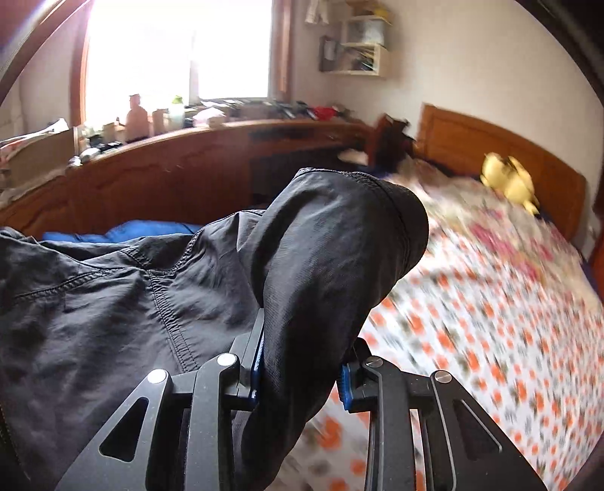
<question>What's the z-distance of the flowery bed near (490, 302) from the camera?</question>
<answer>~39.5 cm</answer>
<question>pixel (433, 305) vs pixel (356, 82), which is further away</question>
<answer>Pixel (356, 82)</answer>
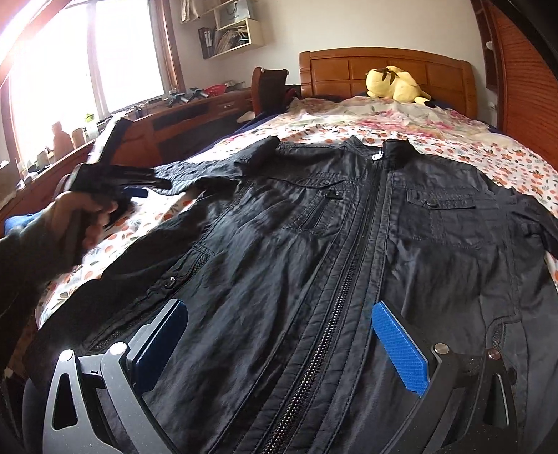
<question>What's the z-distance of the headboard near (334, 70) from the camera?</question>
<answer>~132.3 cm</answer>
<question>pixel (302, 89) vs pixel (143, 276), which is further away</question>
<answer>Pixel (302, 89)</answer>
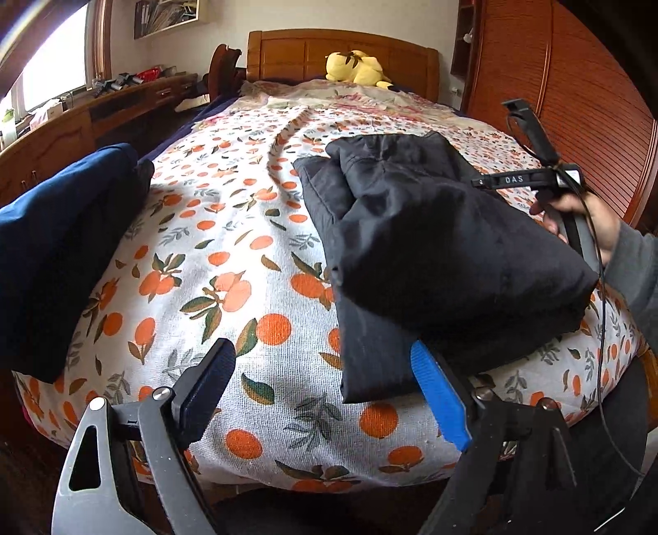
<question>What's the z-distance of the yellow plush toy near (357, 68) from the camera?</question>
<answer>~117.2 cm</answer>
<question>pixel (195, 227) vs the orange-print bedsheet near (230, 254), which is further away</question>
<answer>Pixel (195, 227)</answer>
